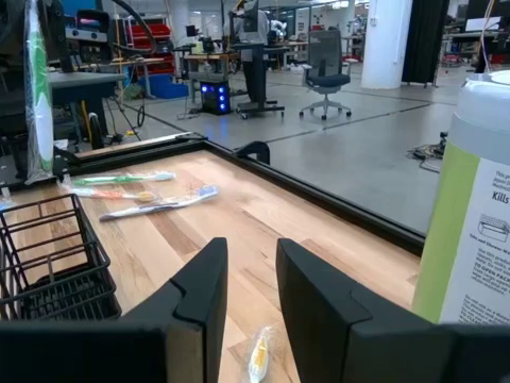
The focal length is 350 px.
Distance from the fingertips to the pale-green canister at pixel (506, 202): 12.3 centimetres.
